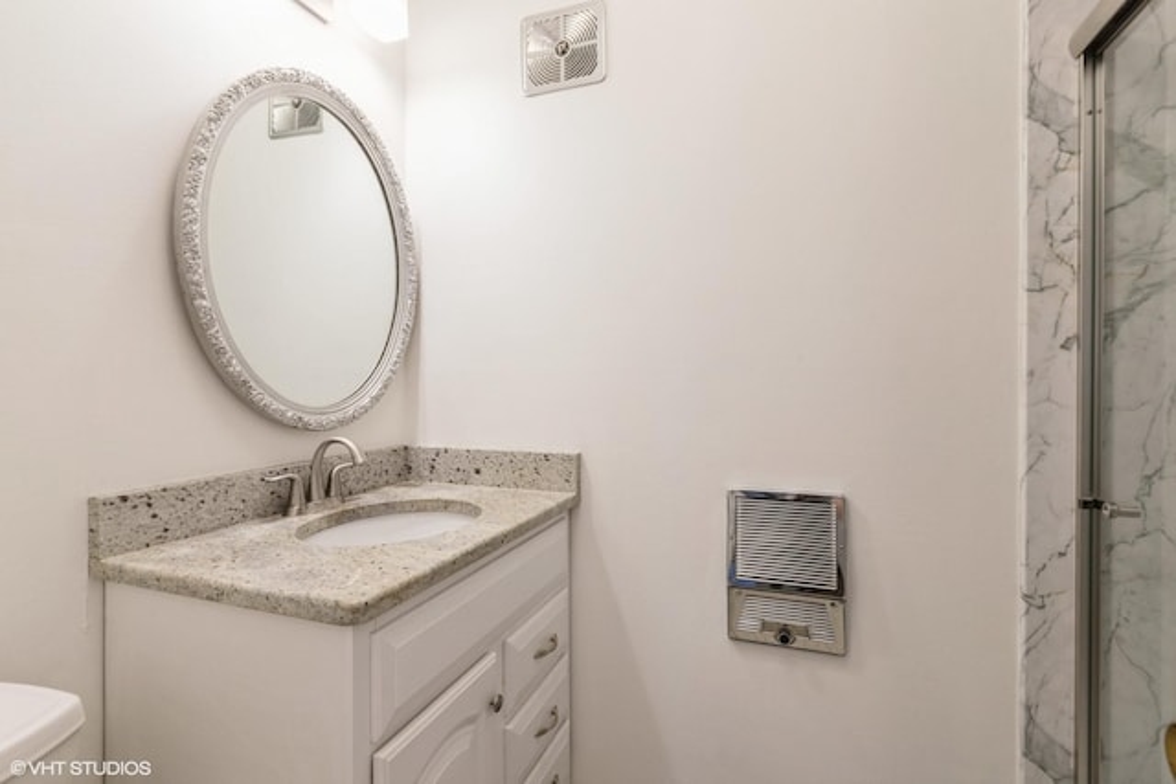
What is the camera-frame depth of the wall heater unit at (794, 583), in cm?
126.1
